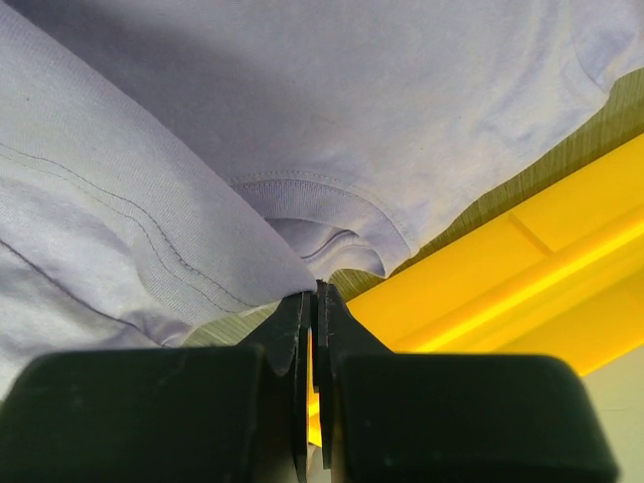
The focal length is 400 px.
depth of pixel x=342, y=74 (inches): 6.4
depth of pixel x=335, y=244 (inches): 8.4
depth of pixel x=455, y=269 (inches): 9.7
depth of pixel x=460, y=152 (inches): 8.3
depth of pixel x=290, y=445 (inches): 2.5
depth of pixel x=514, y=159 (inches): 8.7
